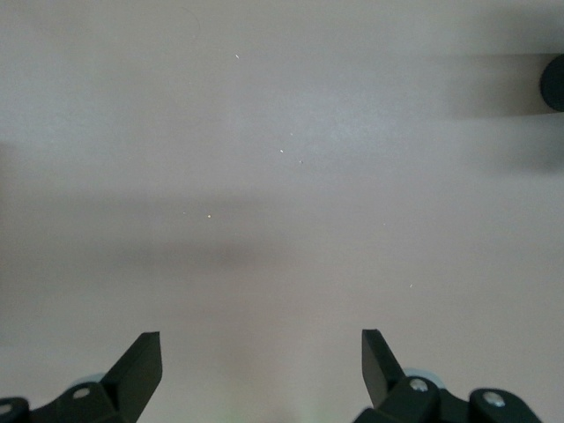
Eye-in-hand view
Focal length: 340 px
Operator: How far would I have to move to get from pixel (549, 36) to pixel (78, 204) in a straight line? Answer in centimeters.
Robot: 84.8 cm
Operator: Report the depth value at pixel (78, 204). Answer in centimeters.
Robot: 60.8 cm
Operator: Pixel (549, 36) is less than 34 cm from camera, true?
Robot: no
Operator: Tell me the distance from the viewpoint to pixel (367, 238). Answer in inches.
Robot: 24.2 in
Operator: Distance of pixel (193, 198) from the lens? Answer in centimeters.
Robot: 60.4 cm
